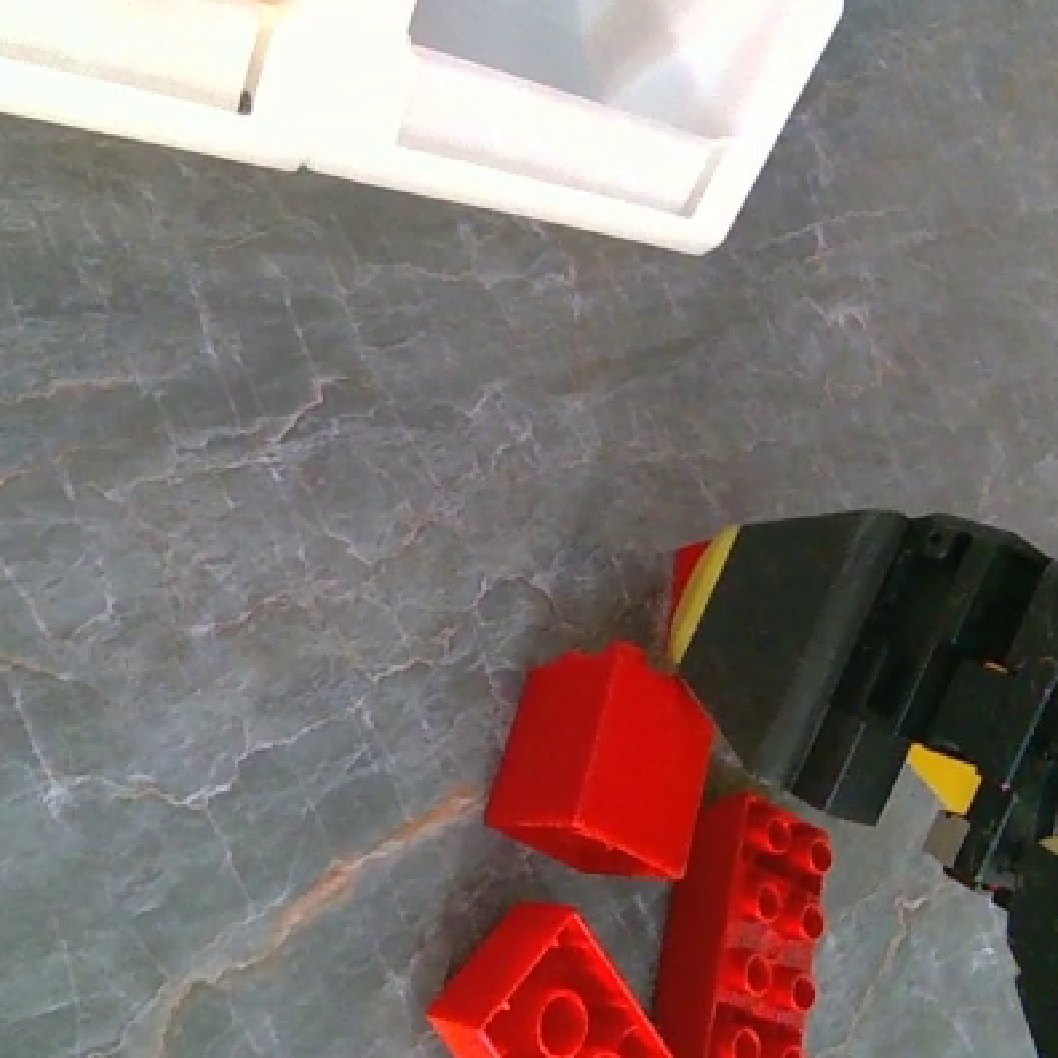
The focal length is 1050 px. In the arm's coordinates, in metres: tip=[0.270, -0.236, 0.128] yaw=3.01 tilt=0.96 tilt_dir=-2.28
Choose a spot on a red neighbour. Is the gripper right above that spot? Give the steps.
Red neighbour: at (538, 1016)
Where the gripper would land: (89, 872)
Offset right in the image ≈ 0.081 m
Offset up in the image ≈ -0.028 m
Image right, in the arm's axes = (cos(yaw), sin(yaw)) = (cos(3.01), sin(3.01)) = (-0.991, 0.131)
Image up, in the arm's axes = (-sin(yaw), cos(yaw)) = (-0.131, -0.991)
Move = offset right · image right + offset up · image up = 0.081 · (-0.991, 0.131) + (-0.028) · (-0.131, -0.991) = (-0.077, 0.038) m
Goal = tip + move = (0.270, -0.236) + (-0.077, 0.038) = (0.193, -0.198) m
Length of the move = √((-0.077)² + 0.038²) = 0.086 m
Lined up (within 0.02 m)? 0.086 ≥ 0.02, so no
